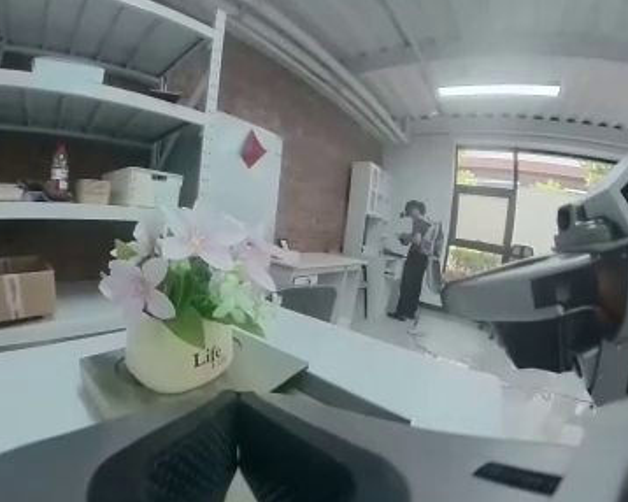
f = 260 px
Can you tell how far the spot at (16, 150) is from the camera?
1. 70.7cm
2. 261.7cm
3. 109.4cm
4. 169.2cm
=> 1
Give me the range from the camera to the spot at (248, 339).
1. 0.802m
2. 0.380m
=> 2
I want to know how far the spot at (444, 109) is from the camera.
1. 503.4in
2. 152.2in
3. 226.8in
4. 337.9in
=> 2
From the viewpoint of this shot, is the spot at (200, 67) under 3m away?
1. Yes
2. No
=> 1
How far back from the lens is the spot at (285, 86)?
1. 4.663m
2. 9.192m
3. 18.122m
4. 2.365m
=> 4
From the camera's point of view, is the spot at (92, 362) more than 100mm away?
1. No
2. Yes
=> 2
